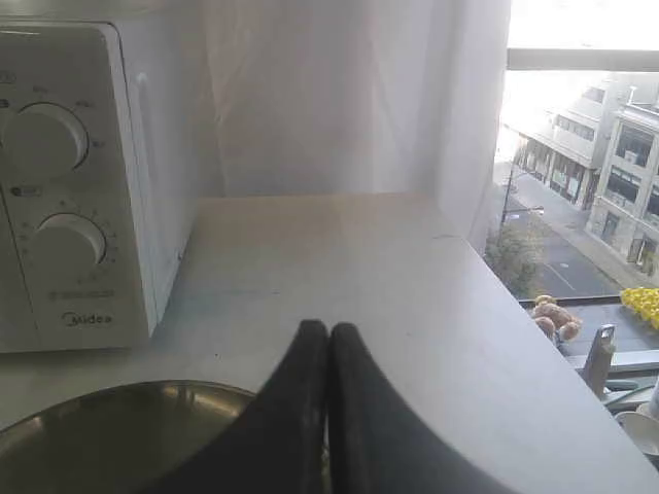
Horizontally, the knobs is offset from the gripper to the left.
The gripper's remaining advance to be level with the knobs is 22.8cm.
